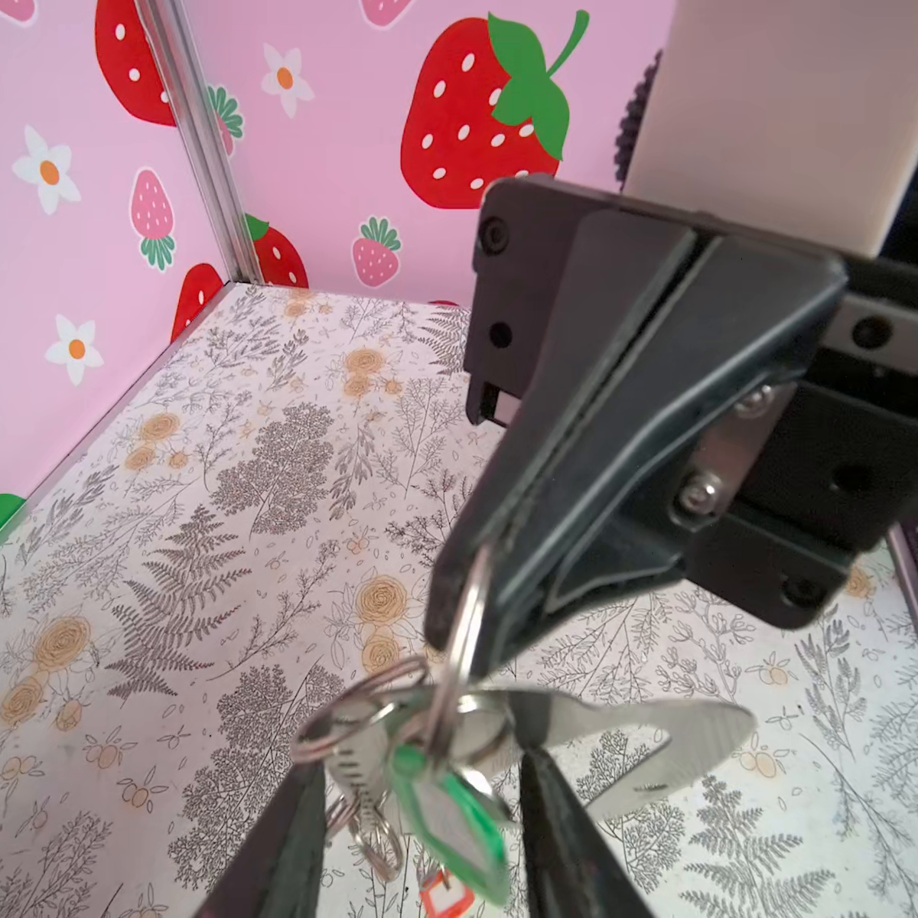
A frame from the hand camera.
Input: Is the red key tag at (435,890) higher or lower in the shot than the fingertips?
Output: lower
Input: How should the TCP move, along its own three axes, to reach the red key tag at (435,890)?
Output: right: 0.3 in, down: 8.7 in, forward: 3.7 in
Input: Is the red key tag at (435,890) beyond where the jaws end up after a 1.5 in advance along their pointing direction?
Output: yes
